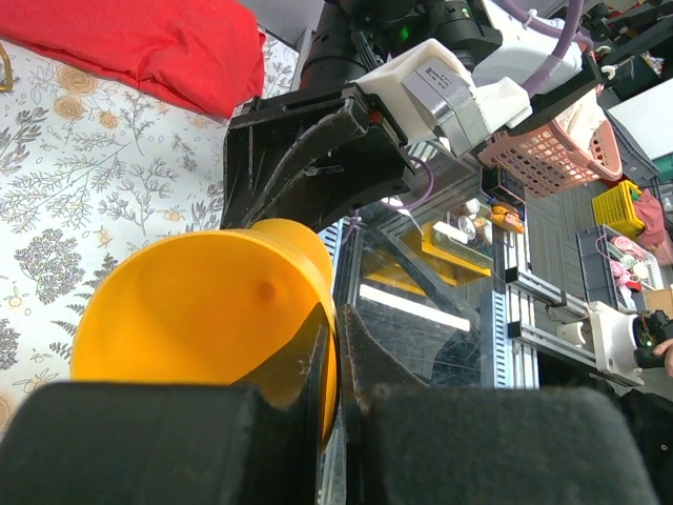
Q: Relative to the camera, is the spot at pixel (553,55) nearer than the spot at pixel (587,103)? Return a boolean.
A: true
Q: What is the depth value of the spot at pixel (632,53) (centimetres)?
A: Roughly 116.0 centimeters from the viewpoint.
Q: Using depth, how far is the spot at pixel (43,351) from the spot at pixel (632,53) (centimetres)?
A: About 152.3 centimeters, straight-line.
